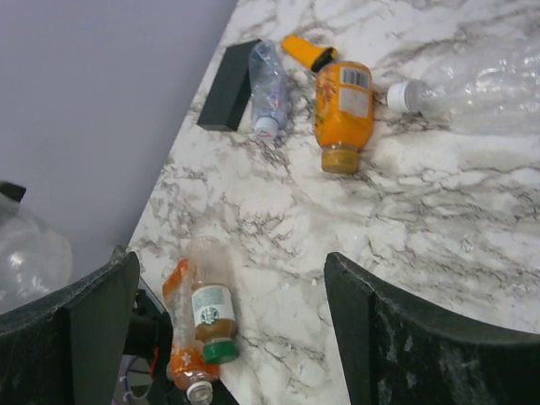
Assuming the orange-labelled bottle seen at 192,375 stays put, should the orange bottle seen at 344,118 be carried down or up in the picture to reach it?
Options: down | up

down

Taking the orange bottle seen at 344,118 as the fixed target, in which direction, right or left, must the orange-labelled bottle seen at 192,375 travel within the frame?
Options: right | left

right

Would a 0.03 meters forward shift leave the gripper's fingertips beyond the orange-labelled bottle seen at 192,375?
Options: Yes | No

No

